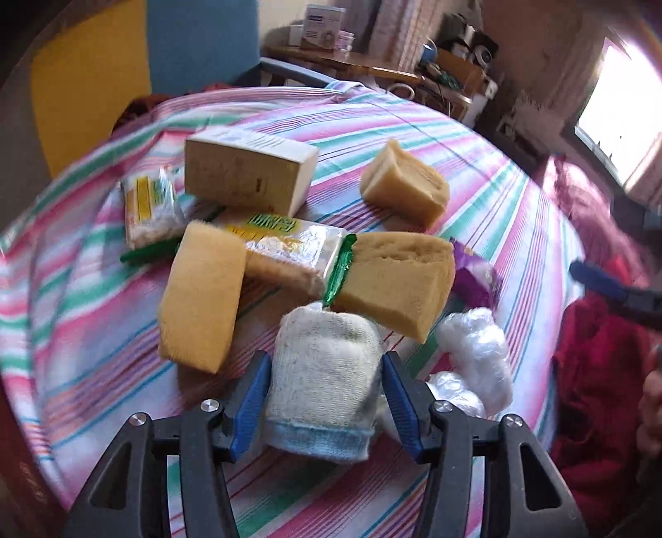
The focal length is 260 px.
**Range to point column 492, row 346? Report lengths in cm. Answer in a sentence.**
I'd say 12.9 centimeters.

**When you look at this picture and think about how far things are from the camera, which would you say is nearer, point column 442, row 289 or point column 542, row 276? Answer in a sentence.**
Point column 442, row 289 is the nearer one.

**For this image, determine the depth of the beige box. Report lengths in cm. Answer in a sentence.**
It's 16.3 centimeters away.

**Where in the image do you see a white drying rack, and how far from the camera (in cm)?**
No white drying rack in view, so I can't say.

